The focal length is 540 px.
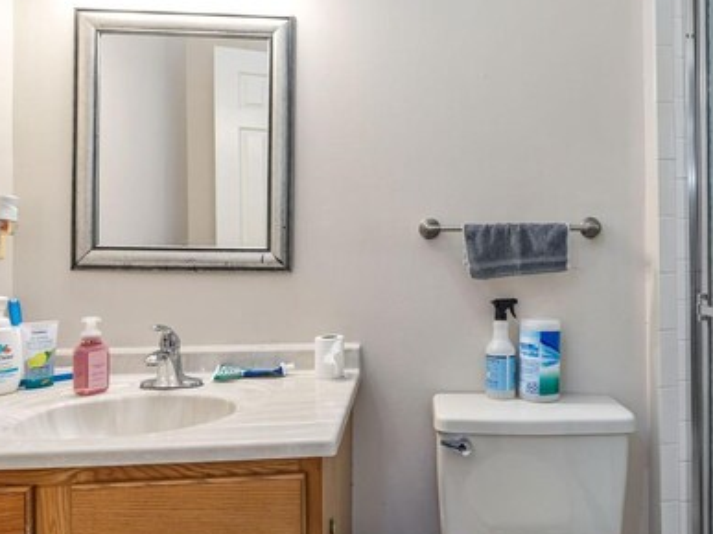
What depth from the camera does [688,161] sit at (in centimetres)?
120

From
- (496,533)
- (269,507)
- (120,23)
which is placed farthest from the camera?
(120,23)

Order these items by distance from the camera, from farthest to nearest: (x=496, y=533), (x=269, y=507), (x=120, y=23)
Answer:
(x=120, y=23) → (x=496, y=533) → (x=269, y=507)

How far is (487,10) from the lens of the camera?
4.35ft

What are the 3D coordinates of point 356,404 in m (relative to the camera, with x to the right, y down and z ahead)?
(0.01, 0.34, 1.39)

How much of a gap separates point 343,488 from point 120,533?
482 mm

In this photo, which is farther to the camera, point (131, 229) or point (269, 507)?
point (131, 229)

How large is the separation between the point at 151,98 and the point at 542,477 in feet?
4.24

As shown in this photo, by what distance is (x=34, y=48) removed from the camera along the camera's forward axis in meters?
1.45

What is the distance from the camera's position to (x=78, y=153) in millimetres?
1441

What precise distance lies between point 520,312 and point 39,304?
1183mm

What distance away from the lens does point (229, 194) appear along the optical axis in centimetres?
140

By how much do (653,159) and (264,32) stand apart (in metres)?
1.02

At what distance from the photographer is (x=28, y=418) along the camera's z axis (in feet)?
3.82

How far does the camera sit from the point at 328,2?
4.50 ft

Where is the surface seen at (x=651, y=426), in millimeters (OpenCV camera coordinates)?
(747, 405, 1280)

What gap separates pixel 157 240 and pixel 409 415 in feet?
2.50

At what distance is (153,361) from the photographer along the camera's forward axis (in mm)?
1313

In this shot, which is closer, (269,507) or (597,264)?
(269,507)

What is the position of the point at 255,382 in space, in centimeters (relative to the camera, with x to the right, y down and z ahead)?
(-22, 26, 132)

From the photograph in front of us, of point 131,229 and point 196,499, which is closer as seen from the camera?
point 196,499

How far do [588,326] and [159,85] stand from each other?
4.04ft

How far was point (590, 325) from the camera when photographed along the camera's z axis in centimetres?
131
